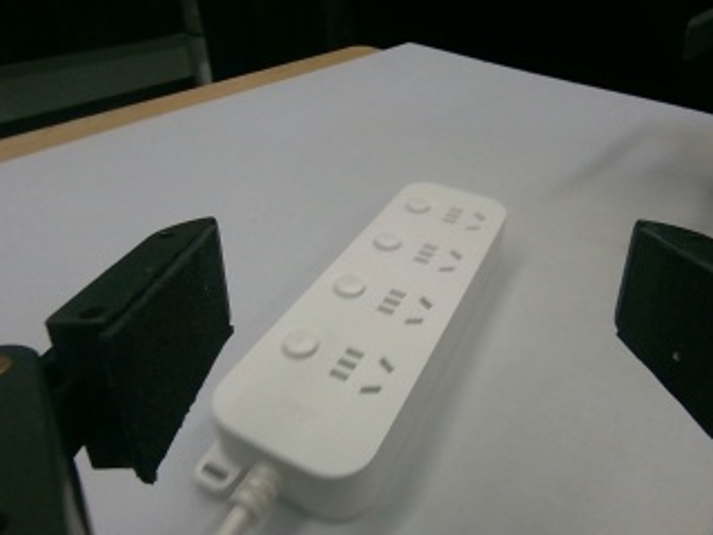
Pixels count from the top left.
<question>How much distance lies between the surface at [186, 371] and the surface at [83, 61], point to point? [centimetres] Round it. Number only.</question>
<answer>163</answer>
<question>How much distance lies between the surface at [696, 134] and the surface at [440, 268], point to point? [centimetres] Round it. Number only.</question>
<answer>39</answer>
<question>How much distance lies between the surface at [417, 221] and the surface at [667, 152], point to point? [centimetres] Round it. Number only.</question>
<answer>30</answer>
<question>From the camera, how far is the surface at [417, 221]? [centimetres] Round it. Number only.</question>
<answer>28</answer>
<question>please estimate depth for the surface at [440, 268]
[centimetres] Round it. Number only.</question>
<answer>25</answer>
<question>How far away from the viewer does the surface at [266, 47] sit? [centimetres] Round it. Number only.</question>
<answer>179</answer>
